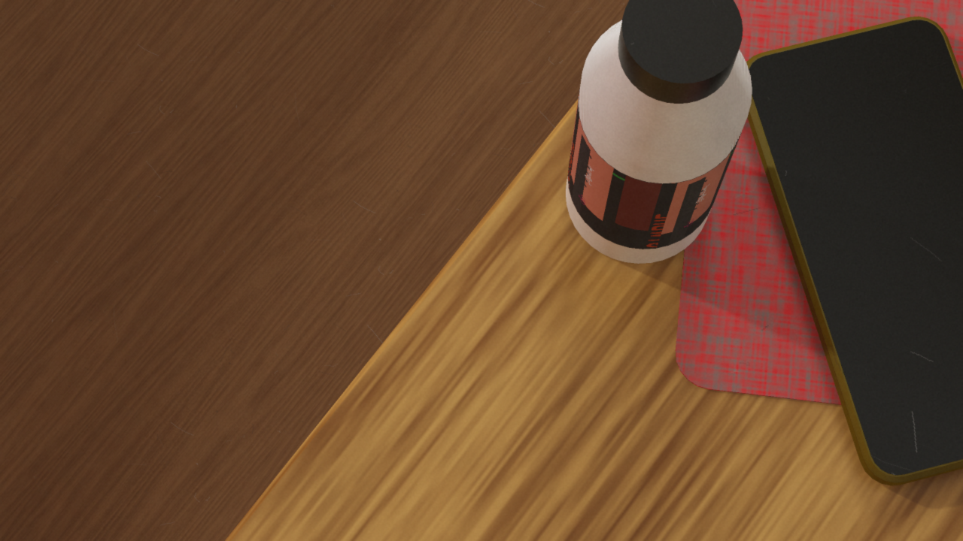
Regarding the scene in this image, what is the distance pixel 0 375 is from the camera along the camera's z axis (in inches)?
47.75

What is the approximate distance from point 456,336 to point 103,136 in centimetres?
79.0

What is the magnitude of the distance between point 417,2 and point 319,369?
0.292 metres

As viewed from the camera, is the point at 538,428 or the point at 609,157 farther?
the point at 538,428

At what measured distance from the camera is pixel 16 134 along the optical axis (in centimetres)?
126.6

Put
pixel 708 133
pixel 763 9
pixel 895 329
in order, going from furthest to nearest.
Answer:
pixel 763 9, pixel 895 329, pixel 708 133

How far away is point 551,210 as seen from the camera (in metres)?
0.545

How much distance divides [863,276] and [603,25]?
30.95 inches

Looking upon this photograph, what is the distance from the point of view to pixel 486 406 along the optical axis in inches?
20.71

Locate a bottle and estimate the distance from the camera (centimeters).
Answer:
(657, 126), 44.5 centimeters

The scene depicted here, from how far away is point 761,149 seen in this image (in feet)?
1.782

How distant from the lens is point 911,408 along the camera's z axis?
517mm

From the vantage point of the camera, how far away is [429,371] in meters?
0.529

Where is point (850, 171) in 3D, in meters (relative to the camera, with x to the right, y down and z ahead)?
(0.115, -0.031, 0.539)

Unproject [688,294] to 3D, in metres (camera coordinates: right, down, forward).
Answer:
(0.064, 0.008, 0.536)

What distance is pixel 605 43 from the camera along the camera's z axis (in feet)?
1.496

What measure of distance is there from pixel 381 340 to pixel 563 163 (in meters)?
0.683
